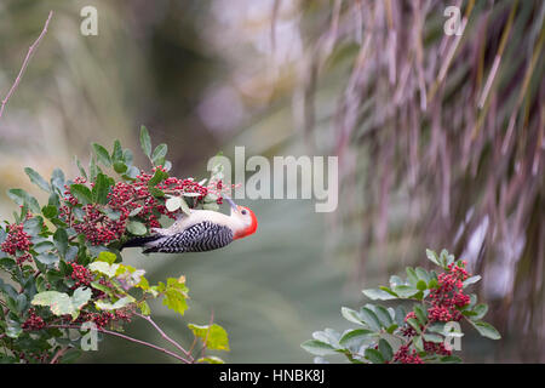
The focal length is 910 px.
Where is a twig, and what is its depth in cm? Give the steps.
Pixel: (127, 338)
Endpoints: (49, 325), (190, 363)
Span in the image = √((190 − 49)² + (363 − 325)²) = 146 px
Real span ≈ 21.0 cm
Distance = focal length × real span / span in the image = 910 × 21.0 / 146 = 130.9 cm
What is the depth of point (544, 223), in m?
1.976
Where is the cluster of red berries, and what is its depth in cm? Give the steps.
Pixel: (127, 206)
Endpoints: (64, 221), (221, 182)
Span in the image = √((221 − 64)² + (221 − 182)²) = 162 px
Real span ≈ 25.1 cm
Distance = focal length × real span / span in the image = 910 × 25.1 / 162 = 141.0 cm
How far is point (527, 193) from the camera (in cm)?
194.0
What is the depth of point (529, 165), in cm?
195.6
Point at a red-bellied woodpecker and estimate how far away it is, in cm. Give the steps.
Pixel: (200, 232)
Endpoints: (121, 247), (256, 218)
Span in the image = √((256 − 121)² + (247 − 218)²) = 138 px
Real span ≈ 22.5 cm
Distance = focal length × real span / span in the image = 910 × 22.5 / 138 = 148.4 cm
